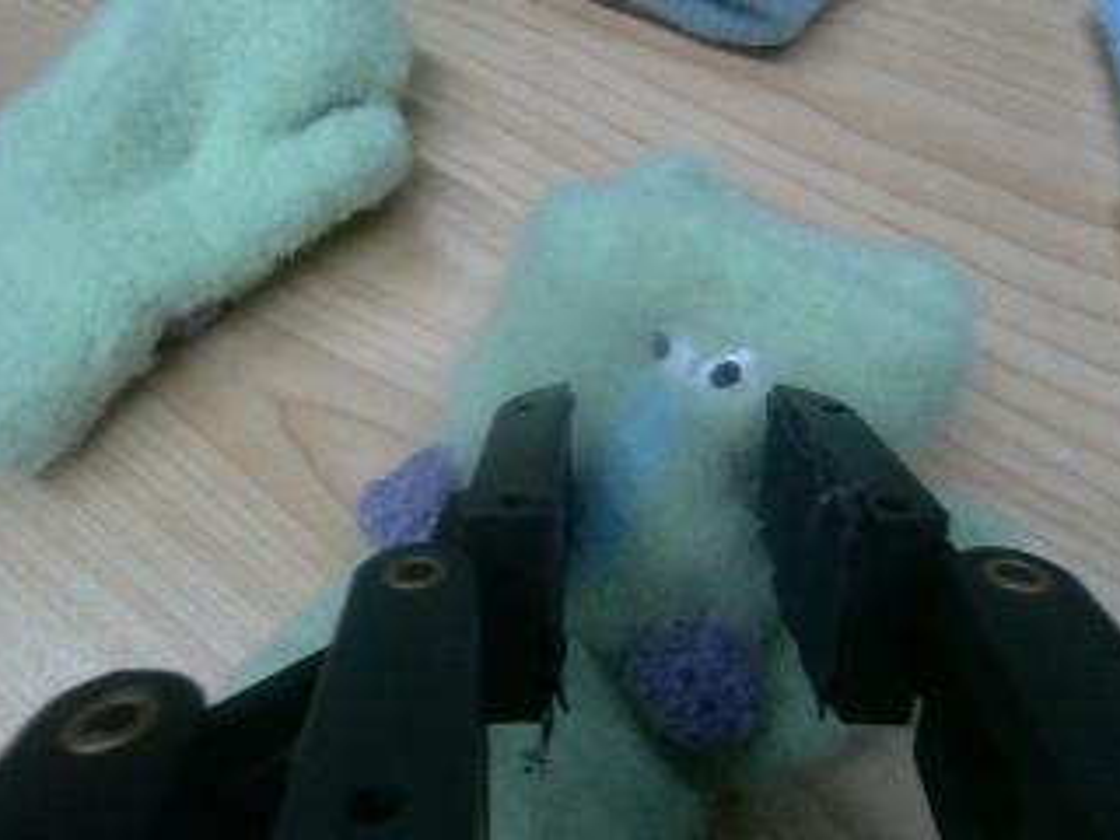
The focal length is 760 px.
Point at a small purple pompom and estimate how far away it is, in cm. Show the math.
Position in the image: (691, 670)
Edge pixels: (648, 718), (750, 657)
Size in pixels = √((750 − 648)² + (718 − 657)²) = 119 px
Real size ≈ 1.3 cm
Depth = focal length × real size / size in pixels = 760 × 1.3 / 119 = 8.3 cm
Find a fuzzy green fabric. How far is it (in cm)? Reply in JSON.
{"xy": [204, 138], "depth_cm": 13.2}
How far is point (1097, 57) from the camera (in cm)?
16.1
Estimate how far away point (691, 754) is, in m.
0.085
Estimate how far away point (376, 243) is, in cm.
14.7
